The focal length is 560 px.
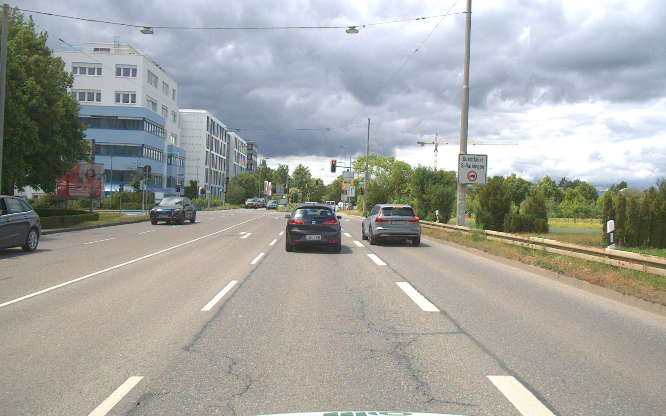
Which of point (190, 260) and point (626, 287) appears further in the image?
point (190, 260)

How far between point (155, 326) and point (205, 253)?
9481mm

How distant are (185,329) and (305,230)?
9.74 metres

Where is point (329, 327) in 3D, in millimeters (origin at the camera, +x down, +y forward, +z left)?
(1461, 6994, 108)

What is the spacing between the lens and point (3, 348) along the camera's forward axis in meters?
5.77

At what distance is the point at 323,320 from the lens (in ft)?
24.1

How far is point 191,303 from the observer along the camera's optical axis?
27.7 ft

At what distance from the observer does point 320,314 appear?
25.3 feet

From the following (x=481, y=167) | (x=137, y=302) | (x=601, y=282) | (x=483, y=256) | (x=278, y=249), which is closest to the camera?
(x=137, y=302)

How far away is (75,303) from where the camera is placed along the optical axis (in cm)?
815

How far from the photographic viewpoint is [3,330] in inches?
257

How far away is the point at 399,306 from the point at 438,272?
446cm

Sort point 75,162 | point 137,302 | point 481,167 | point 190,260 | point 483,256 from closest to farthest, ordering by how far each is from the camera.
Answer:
point 137,302 → point 190,260 → point 483,256 → point 481,167 → point 75,162

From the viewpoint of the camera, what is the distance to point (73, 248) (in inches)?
691

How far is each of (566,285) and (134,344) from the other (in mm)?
8230

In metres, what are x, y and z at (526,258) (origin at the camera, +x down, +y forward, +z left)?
(1.27, 13.78, -4.62)

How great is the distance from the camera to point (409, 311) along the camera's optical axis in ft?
26.6

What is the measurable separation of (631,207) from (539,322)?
41.7m

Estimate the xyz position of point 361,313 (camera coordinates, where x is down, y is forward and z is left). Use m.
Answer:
(1.46, 7.89, -0.33)

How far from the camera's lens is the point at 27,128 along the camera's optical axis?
89.3ft

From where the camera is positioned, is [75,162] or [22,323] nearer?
[22,323]

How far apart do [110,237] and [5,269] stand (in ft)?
36.6

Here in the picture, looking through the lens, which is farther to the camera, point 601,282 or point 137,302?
point 601,282
